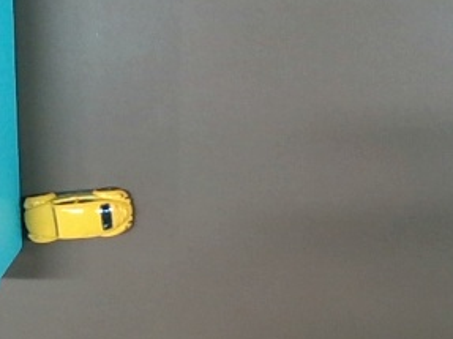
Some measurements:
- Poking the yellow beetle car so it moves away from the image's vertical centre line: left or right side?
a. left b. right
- b
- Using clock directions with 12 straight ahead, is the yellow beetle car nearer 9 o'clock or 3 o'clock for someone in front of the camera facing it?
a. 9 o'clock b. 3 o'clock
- b
